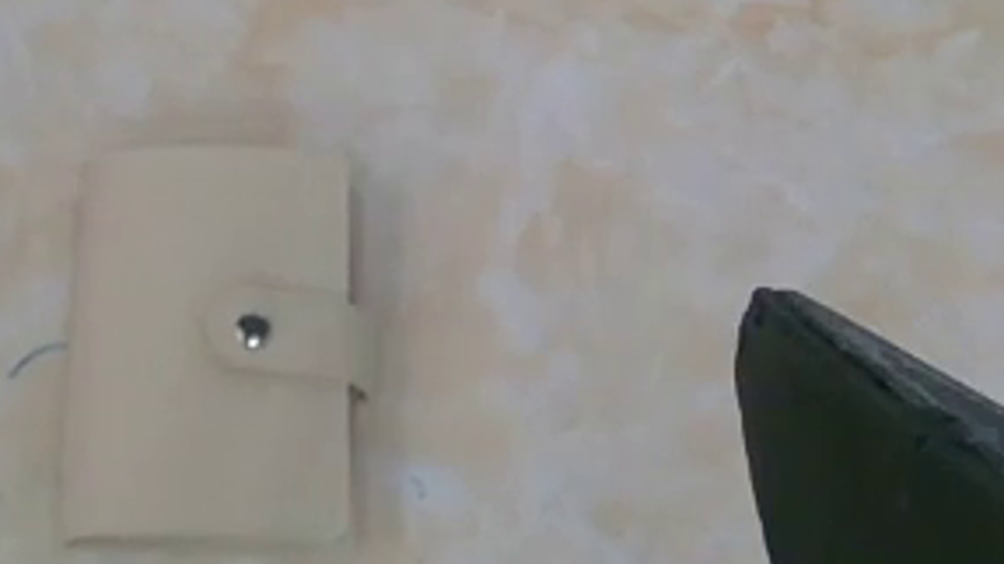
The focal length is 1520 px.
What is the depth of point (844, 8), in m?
0.480
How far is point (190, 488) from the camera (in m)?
0.379
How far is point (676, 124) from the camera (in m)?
0.458
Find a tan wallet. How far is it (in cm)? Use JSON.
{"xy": [218, 327], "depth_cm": 39.1}
